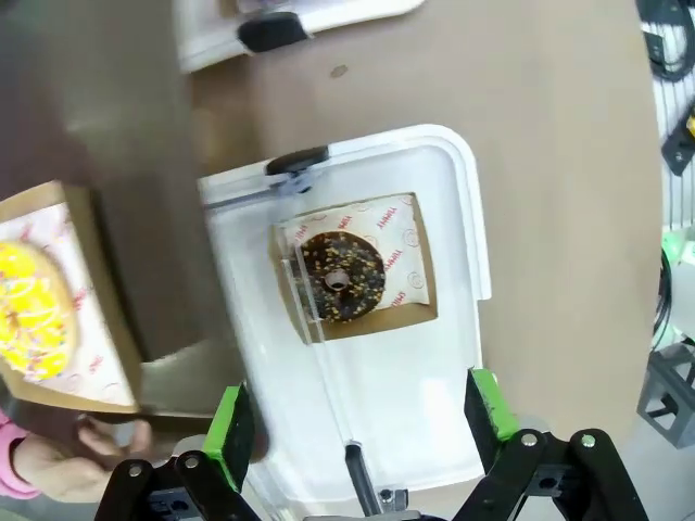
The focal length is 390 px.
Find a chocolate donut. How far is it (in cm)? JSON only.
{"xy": [345, 271], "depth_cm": 36.8}
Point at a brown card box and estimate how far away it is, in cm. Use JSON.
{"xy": [406, 315], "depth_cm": 39.2}
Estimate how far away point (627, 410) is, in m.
0.463
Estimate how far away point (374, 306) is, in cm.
38.3
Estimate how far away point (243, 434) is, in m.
0.127
